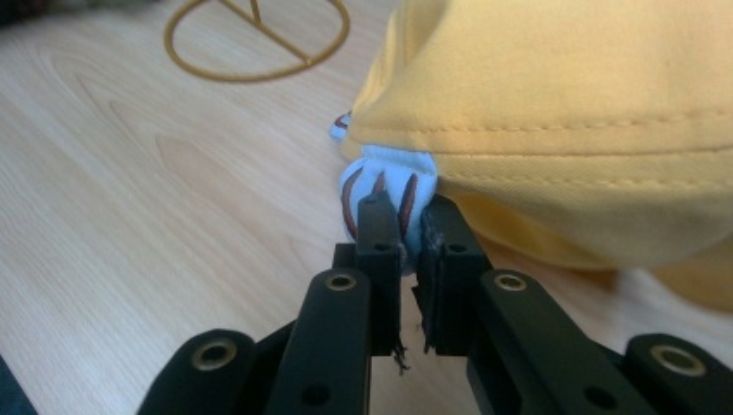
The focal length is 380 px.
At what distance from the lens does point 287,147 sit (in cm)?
24.9

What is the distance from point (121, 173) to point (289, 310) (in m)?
0.15

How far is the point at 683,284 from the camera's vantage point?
0.19 metres

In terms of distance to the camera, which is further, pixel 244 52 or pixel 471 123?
pixel 244 52

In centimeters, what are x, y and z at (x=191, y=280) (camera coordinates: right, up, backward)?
(-9.1, -3.8, -19.4)

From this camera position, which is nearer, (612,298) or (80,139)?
(612,298)

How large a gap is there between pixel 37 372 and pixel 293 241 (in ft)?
0.42

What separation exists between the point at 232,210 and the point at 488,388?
18.3 centimetres

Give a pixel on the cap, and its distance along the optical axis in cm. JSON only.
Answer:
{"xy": [586, 111], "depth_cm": 8.1}

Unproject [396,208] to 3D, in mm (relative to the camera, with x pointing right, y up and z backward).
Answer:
(9, 0, -107)

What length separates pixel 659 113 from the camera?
2.98 inches

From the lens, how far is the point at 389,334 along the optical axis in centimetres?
8.2

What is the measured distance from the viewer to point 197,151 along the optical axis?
0.25m

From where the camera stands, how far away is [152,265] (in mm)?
199

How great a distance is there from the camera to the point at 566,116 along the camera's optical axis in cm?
8.2

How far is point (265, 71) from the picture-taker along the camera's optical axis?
29.6cm

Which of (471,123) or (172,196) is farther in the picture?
(172,196)

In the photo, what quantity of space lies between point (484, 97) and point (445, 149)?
0.051ft
